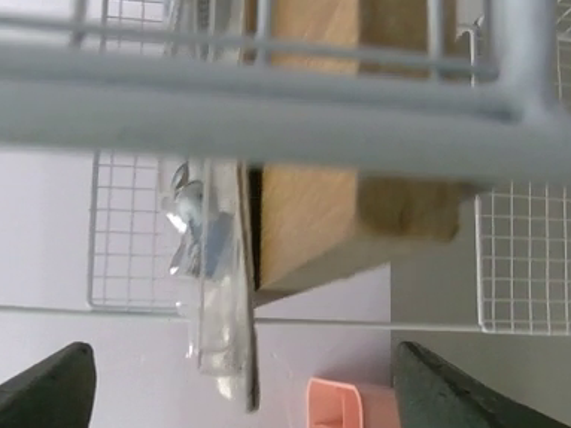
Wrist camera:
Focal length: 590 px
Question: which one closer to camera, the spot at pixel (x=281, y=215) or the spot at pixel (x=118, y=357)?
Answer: the spot at pixel (x=281, y=215)

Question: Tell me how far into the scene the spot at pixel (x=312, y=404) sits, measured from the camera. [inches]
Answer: roughly 30.1 inches

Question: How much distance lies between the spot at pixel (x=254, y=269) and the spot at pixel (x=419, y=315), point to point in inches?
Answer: roughly 22.2 inches

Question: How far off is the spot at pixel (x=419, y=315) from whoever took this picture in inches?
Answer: roughly 25.1 inches

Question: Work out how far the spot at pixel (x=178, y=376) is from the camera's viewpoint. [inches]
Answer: roughly 29.4 inches

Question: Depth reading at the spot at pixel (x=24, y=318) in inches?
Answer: roughly 28.4 inches

